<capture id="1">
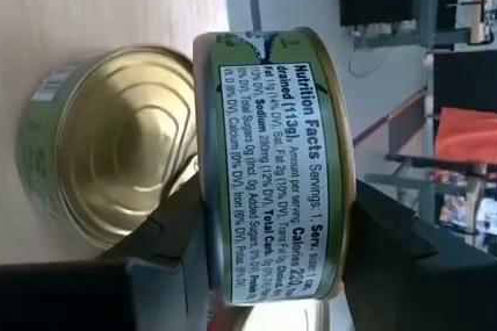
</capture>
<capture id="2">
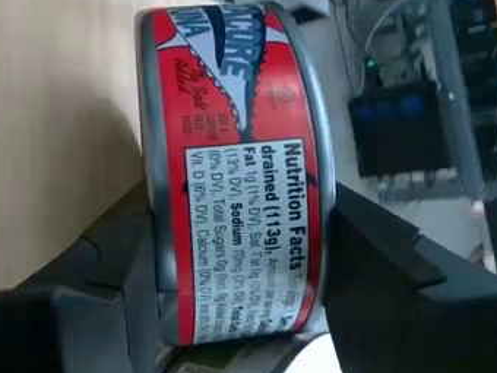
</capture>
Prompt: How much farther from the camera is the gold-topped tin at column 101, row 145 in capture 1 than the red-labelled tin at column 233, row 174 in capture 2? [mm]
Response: 56 mm.

